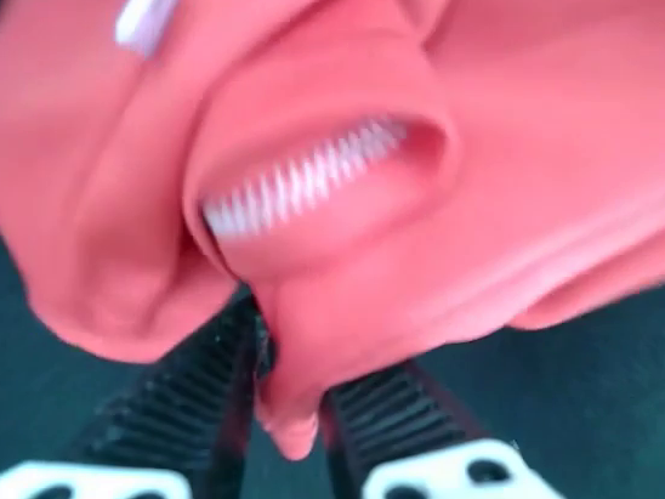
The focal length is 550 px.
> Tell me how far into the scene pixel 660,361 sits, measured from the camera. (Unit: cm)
Roughly 19 centimetres.
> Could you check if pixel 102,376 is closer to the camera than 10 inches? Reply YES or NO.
YES
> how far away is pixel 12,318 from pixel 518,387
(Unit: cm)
My estimate is 18 centimetres.
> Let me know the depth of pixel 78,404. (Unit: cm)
Roughly 21 centimetres.
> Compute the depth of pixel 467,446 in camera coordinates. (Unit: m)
That's 0.08 metres.
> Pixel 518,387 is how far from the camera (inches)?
Roughly 8 inches.
